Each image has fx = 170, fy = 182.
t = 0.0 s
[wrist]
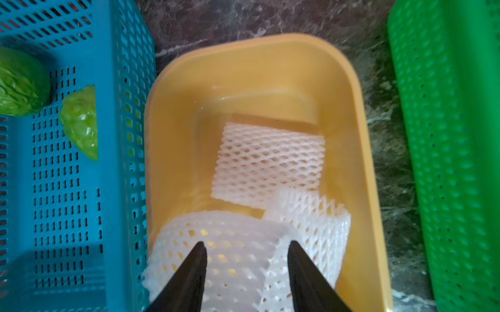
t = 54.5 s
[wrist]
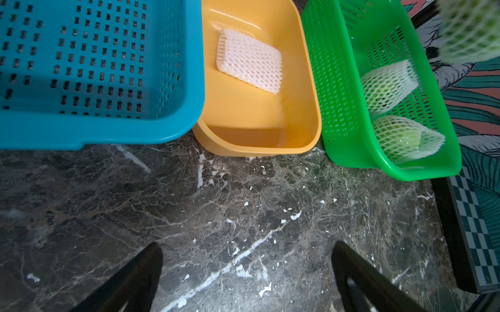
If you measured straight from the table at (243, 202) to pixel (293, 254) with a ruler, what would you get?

roughly 9.5 centimetres

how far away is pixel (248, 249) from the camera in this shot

roughly 20.9 centimetres

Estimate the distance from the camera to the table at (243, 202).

roughly 22.2 centimetres

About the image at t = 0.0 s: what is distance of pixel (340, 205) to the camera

roughly 13.8 centimetres

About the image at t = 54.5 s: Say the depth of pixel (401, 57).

roughly 37.7 centimetres

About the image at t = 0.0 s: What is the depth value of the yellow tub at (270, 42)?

roughly 13.3 centimetres

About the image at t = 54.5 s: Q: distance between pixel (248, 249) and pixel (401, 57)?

roughly 47.9 centimetres

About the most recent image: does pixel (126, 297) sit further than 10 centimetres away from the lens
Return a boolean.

false

